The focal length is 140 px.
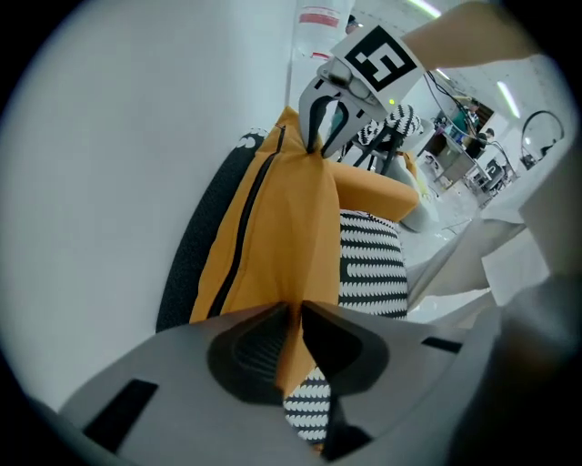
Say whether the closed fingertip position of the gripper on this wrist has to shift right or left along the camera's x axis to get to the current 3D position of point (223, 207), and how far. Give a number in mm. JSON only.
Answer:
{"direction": "left", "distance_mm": 112}

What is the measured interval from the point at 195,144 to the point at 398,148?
1.00m

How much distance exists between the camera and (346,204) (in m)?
0.51

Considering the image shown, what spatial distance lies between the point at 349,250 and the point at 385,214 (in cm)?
25.5

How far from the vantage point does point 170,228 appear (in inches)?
5.42

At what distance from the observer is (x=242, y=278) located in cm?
11.9

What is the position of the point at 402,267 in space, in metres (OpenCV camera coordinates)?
(0.461, 0.139, 0.473)

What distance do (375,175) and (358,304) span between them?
450 millimetres

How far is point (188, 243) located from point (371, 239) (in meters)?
0.55

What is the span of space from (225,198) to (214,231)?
5.7 cm

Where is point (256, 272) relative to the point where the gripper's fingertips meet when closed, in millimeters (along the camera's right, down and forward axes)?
(-40, -18, 10)

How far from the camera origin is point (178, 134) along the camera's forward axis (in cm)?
11.2

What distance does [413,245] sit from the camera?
96.8 cm

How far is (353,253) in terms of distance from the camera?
1.484 feet

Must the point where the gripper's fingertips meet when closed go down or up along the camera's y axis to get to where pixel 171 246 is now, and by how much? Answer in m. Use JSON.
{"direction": "up", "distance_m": 0.038}

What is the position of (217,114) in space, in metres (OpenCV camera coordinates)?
(-0.121, -0.196, 0.166)

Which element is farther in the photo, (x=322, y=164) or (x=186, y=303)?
(x=322, y=164)

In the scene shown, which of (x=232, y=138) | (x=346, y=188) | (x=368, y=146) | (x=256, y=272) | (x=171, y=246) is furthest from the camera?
(x=368, y=146)

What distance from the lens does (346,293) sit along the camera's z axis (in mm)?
394

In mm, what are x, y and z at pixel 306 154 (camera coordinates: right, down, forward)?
(23, -126, 198)

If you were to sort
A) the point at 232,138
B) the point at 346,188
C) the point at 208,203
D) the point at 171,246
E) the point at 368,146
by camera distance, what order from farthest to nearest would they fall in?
1. the point at 368,146
2. the point at 346,188
3. the point at 232,138
4. the point at 208,203
5. the point at 171,246

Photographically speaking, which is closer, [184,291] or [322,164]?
[184,291]

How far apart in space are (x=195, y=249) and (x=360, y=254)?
47.7 cm

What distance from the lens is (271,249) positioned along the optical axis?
12.6 centimetres

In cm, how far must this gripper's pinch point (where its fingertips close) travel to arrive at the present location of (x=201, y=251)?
13.8

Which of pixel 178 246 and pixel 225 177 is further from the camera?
pixel 225 177

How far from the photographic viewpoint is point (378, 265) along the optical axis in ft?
1.46
